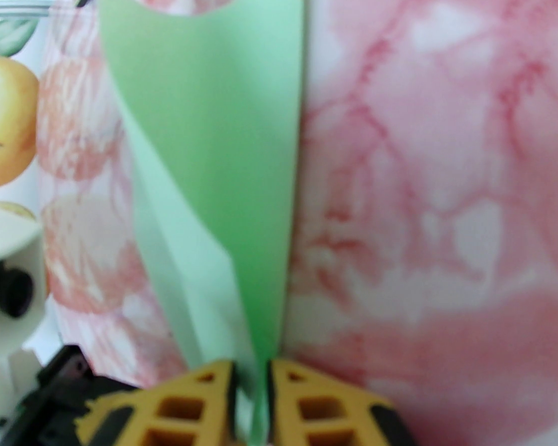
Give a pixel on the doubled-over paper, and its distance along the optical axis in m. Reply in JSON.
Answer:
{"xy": [232, 146], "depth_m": 0.099}

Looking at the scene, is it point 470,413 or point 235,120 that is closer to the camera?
point 470,413

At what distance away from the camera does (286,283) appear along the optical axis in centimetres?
9.2

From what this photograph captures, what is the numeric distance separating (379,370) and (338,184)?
0.05 m

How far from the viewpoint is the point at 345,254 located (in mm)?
78

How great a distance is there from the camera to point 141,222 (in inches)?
6.00

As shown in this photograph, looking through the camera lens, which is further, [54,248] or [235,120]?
[54,248]

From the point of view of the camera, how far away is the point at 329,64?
0.07 meters

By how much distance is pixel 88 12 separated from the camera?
211 mm

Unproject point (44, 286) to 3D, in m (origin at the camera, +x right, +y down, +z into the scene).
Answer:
(-0.086, 0.024, 0.099)

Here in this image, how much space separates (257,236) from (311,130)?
0.04m

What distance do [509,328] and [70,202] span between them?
328 mm

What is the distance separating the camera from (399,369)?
0.231 ft

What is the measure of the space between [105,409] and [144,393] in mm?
59

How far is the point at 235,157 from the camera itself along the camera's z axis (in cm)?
9.9

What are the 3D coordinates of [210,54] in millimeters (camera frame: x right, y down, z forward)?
(-22, -56, 100)

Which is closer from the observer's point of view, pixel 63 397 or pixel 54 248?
pixel 63 397

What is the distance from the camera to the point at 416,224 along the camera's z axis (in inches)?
2.55
